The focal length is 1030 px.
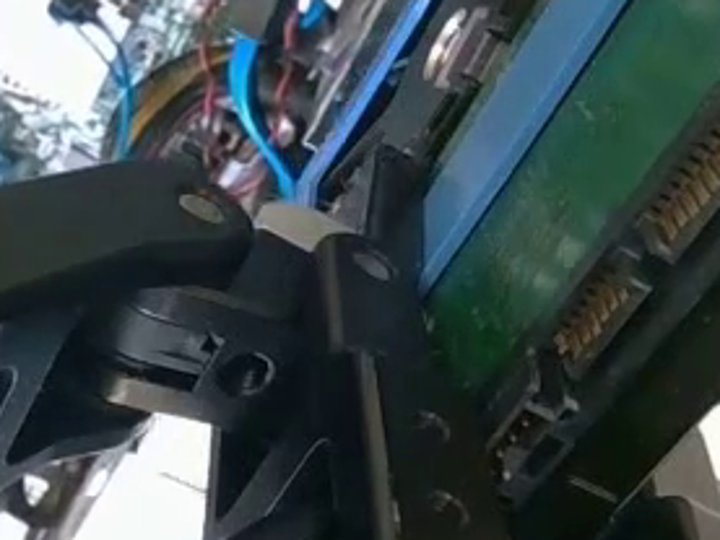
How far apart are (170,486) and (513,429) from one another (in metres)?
0.200

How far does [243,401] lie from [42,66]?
30.2cm

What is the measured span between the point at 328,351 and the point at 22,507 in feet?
1.179

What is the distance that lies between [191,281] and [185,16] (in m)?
0.284

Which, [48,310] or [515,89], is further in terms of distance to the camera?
[515,89]

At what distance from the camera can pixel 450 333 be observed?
123 mm

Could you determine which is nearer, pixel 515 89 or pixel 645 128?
pixel 645 128

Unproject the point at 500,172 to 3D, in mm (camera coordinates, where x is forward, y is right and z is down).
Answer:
(126, 17, -12)

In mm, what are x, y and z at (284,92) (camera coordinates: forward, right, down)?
(315, -22, -54)

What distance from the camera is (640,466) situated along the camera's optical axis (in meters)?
0.108

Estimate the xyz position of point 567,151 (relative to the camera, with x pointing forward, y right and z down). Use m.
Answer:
(0.116, 0.024, -0.013)

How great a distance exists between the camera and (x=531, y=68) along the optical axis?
0.423 feet

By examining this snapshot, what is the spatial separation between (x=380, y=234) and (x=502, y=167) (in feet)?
0.064

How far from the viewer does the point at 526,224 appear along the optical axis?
11.8cm

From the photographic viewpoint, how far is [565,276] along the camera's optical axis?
0.349 ft

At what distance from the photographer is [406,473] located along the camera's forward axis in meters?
0.084

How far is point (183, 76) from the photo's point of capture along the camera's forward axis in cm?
32.6

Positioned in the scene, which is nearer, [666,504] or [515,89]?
[666,504]

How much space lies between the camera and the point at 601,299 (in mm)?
104

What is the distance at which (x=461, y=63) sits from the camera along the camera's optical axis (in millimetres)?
161
